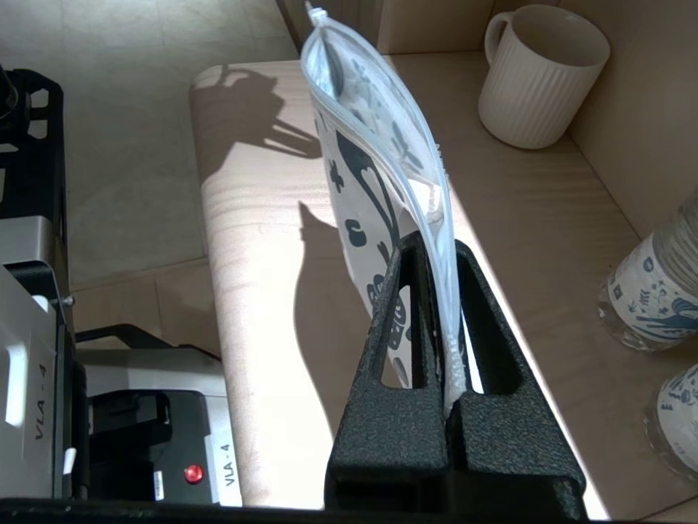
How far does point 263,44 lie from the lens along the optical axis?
1746 millimetres

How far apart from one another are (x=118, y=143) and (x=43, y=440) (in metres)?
1.272

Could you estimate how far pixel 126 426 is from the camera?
800 mm

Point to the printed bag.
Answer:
(366, 153)

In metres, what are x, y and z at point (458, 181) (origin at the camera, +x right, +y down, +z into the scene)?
(0.097, -0.072, 0.409)

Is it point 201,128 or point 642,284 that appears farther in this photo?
point 201,128

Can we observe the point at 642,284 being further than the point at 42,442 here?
No

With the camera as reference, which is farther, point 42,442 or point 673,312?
point 42,442

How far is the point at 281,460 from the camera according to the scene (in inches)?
11.05

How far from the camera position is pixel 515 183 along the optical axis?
415mm

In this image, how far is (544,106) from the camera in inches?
15.50

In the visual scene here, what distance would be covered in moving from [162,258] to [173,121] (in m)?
0.511

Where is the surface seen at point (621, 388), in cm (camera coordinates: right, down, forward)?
(19.3, 8.9, 31.5)

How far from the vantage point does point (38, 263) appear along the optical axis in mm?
439

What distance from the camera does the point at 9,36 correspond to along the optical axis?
1701mm

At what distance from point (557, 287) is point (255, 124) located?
29.4 centimetres

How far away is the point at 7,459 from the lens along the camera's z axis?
311 mm

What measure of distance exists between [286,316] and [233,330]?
0.037m
